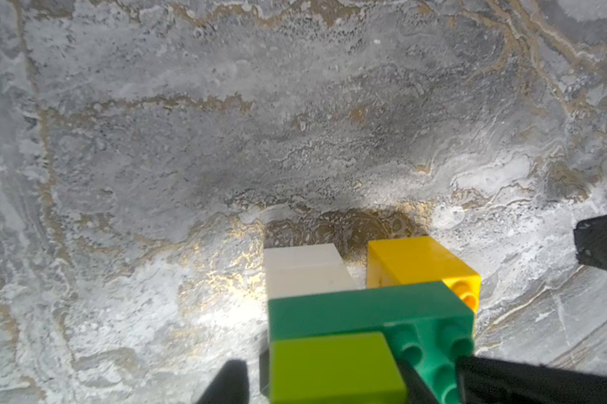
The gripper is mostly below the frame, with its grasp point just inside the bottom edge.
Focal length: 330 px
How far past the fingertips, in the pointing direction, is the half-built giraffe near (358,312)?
0.7 centimetres

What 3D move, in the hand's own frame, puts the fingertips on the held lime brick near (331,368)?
0.3 centimetres right, 2.1 centimetres up, 1.2 centimetres back

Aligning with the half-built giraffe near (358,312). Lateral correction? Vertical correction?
1.1 centimetres right, 1.8 centimetres up

